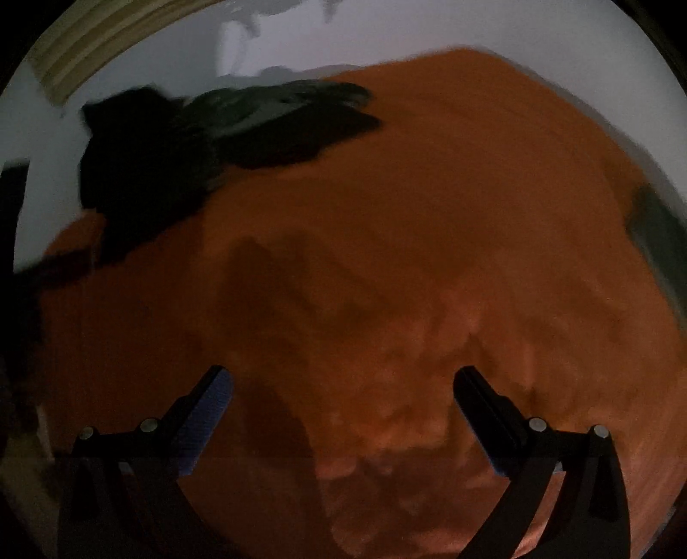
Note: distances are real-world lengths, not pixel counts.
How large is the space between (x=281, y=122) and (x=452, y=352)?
51.0cm

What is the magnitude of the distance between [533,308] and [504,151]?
32.3 cm

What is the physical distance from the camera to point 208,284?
338 millimetres

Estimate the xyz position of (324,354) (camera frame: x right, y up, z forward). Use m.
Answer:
(-0.019, -0.071, 0.275)

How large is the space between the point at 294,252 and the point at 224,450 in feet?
0.86

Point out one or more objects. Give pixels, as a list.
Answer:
- striped beige panel [99,47]
- grey-green garment [661,240]

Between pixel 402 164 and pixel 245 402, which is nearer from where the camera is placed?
pixel 245 402

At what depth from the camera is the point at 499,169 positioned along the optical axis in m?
0.37

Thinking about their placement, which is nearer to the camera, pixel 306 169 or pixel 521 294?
pixel 521 294

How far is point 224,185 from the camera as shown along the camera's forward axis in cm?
43.0

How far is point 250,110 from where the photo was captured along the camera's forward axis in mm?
451

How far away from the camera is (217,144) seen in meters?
0.45

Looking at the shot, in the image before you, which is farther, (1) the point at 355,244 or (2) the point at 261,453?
(1) the point at 355,244

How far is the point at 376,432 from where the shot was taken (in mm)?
234

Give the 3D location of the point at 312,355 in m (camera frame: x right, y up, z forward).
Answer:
(-0.032, -0.072, 0.277)

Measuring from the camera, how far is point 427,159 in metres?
0.39

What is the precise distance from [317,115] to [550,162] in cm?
49.1

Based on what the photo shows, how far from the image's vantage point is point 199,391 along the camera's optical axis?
0.08 meters
